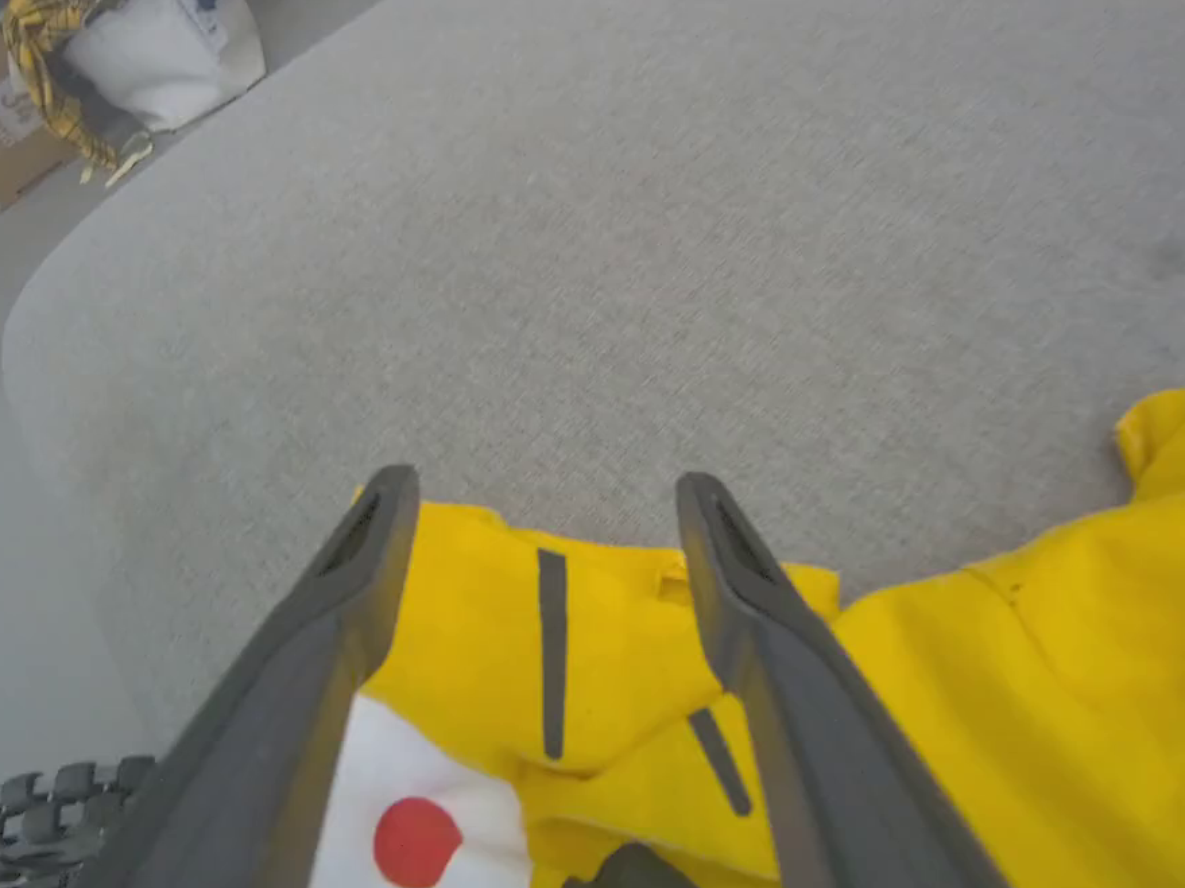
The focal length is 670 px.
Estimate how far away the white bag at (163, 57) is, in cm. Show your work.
Real size ≈ 33.6 cm
Opposite edges: (106, 99), (245, 0)
Size in the image = √((245 - 106)² + (99 - 0)²) = 171 px
Depth = focal length · real size / size in the image = 670 · 33.6 / 171 = 131.6 cm
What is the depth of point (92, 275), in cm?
37.5
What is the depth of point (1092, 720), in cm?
11.4
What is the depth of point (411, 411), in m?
0.234
